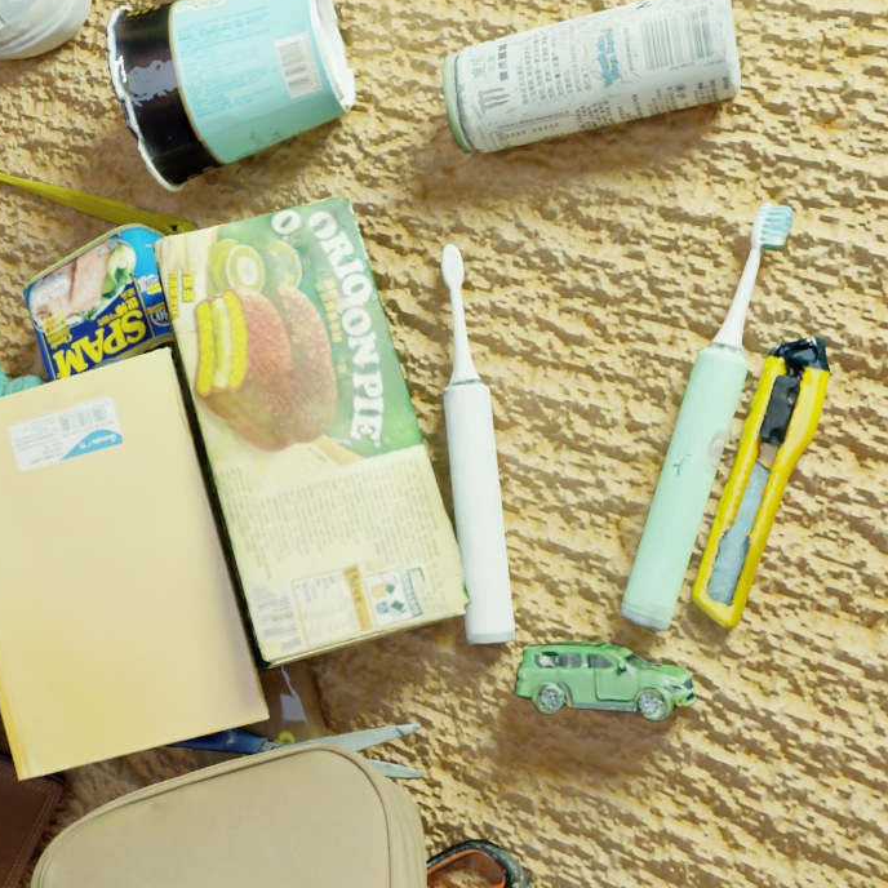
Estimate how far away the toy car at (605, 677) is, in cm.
60.5
